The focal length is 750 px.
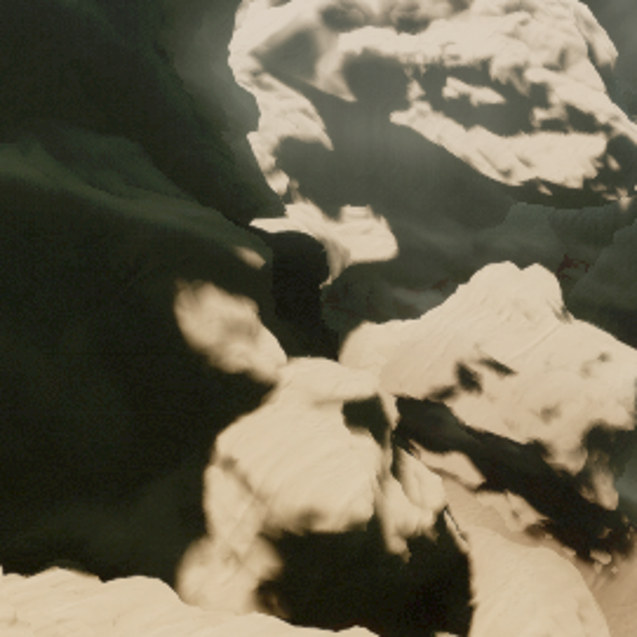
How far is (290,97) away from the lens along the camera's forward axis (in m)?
67.2

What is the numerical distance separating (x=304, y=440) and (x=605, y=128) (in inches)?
1693

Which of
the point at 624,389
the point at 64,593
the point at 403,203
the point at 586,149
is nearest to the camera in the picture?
the point at 64,593

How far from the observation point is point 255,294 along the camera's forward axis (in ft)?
105

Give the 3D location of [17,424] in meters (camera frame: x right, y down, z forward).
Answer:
(-9.44, 3.45, 25.86)

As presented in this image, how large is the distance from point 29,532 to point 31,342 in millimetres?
6355

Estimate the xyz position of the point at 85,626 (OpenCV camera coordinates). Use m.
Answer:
(-5.48, 7.49, 19.04)

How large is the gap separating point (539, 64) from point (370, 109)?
596 inches

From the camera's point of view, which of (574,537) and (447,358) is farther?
(447,358)

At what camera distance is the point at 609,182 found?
182 ft

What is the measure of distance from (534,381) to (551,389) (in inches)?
40.7

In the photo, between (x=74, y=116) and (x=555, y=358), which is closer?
(x=74, y=116)

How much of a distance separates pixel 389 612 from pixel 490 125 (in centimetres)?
4202

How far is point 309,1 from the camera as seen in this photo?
72649mm

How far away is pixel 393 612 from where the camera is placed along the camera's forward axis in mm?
32257

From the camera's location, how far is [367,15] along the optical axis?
238 feet

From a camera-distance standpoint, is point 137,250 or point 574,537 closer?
point 137,250

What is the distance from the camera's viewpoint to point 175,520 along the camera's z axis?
25881 mm

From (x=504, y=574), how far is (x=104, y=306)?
18778 millimetres

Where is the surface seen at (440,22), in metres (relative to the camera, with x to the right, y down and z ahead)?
(11.45, -26.77, 68.04)

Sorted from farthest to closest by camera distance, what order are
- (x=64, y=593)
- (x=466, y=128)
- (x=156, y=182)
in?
(x=466, y=128)
(x=156, y=182)
(x=64, y=593)

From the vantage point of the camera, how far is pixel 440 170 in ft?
210

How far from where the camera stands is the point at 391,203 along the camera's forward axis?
219 feet
